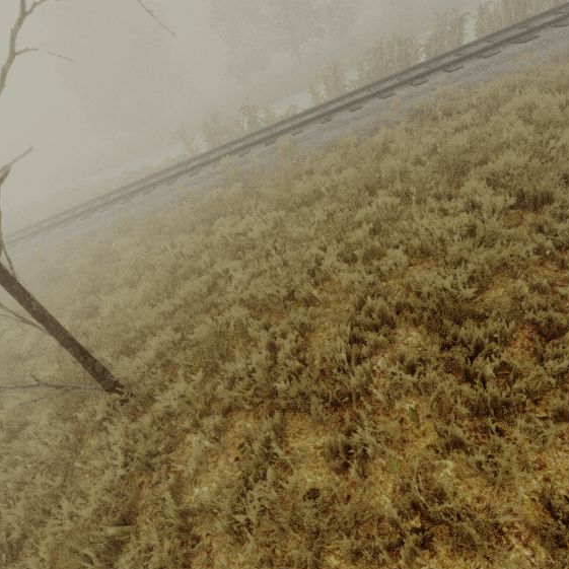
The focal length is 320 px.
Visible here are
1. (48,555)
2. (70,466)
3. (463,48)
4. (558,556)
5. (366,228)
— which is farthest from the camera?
(463,48)

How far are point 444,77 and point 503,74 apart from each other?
157 centimetres

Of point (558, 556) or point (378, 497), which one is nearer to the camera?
point (558, 556)

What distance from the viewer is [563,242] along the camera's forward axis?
4009 millimetres

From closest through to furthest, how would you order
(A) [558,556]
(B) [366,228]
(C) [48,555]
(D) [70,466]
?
(A) [558,556]
(C) [48,555]
(D) [70,466]
(B) [366,228]

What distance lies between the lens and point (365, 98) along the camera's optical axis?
1046 centimetres

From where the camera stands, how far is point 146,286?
6238 millimetres

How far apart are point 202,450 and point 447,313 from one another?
329 cm

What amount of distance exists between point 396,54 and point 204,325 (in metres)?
15.2

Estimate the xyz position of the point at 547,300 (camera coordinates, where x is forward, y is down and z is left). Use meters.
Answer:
(3.73, 0.18, -2.93)

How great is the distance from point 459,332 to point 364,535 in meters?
2.08

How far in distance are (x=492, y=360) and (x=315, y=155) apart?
770 centimetres

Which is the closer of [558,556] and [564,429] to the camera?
[558,556]

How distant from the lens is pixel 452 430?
2.87m

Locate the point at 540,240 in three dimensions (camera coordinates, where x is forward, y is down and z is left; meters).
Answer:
(4.07, -0.54, -3.13)

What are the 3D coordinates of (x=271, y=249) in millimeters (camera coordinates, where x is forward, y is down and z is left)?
(6465, -717, 275)

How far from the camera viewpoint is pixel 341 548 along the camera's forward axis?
2.50 meters

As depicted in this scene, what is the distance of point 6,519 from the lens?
333cm

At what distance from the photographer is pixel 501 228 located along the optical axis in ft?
14.7

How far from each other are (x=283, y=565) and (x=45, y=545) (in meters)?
2.13

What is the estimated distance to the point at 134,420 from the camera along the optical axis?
4.51 m

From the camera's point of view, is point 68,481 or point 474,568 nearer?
point 474,568

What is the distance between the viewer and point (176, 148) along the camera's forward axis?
948 inches
